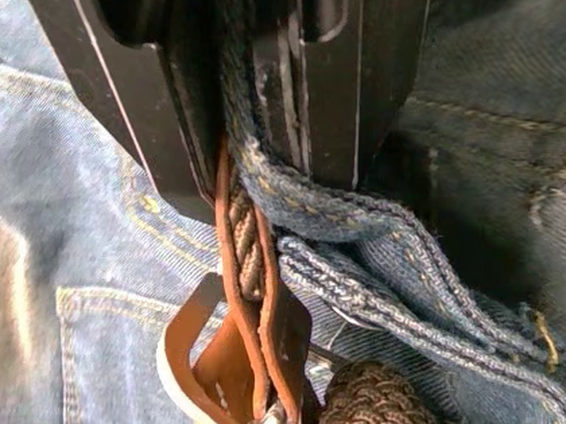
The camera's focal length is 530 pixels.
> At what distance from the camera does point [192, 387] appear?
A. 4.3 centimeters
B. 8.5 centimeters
B
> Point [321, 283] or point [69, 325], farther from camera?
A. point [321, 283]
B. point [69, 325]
B
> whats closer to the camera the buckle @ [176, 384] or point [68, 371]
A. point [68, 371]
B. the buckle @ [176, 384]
B
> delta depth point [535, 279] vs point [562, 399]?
2.1 centimeters
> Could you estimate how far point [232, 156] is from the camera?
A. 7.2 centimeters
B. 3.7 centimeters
A
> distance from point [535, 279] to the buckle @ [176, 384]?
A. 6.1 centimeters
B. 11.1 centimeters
A
